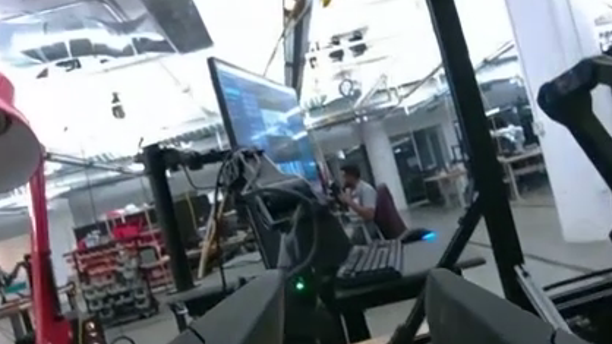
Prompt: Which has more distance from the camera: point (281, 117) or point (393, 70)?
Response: Point (393, 70).

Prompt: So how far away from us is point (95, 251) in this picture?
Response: ~5.57 metres.

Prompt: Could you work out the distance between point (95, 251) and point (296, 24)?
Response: ~3.47 metres.

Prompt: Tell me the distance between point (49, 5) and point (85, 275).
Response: ~3.06 metres.

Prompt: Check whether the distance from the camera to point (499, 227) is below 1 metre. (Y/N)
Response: Y.

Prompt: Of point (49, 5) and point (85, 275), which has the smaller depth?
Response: Point (49, 5).

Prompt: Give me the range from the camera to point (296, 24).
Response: ~4.89 metres.

